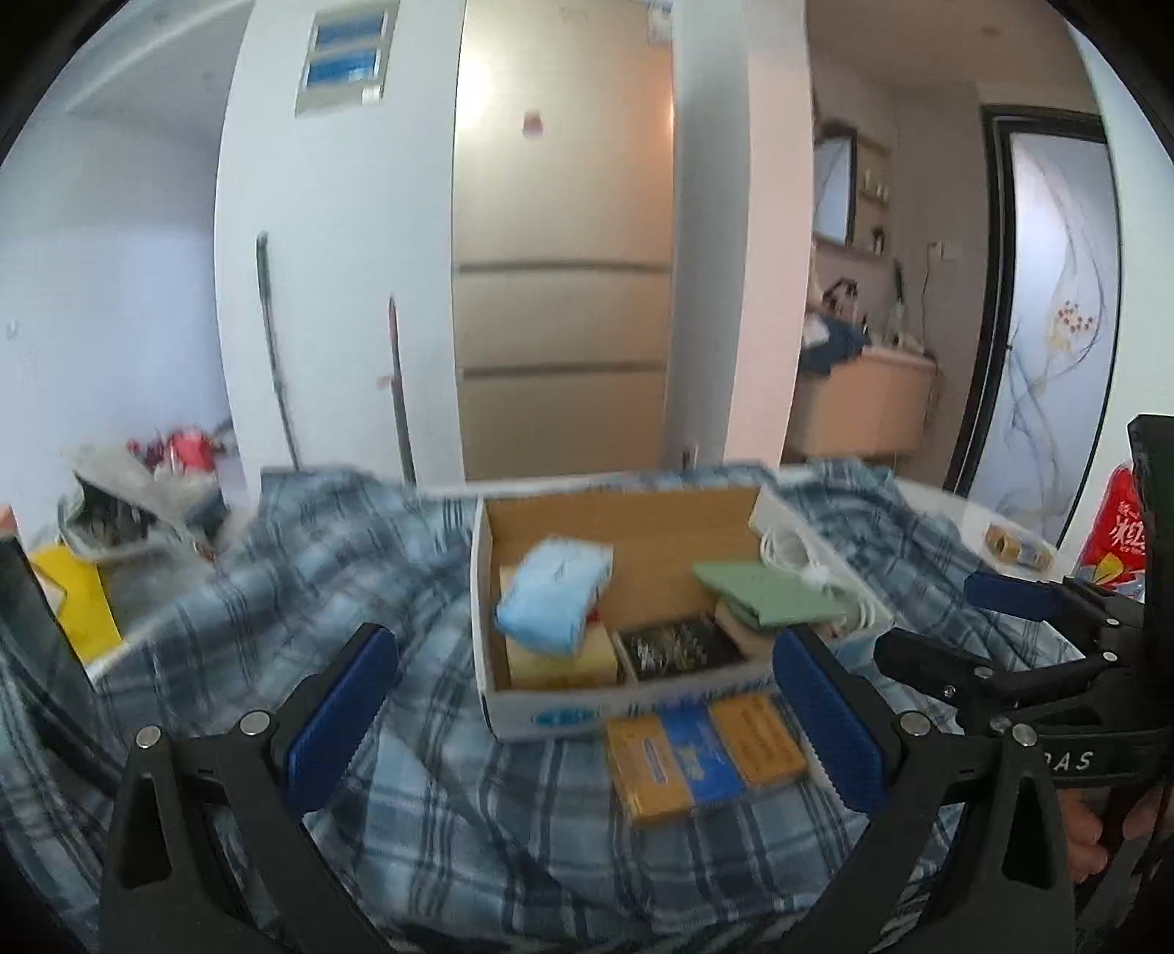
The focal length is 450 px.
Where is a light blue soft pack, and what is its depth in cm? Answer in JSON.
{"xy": [552, 594], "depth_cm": 22.0}
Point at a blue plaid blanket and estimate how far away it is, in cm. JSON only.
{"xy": [450, 829], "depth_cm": 14.4}
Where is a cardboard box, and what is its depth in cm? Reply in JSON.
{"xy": [658, 531], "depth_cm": 37.2}
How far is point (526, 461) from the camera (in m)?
1.133
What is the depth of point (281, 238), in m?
1.077
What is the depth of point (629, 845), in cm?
14.8
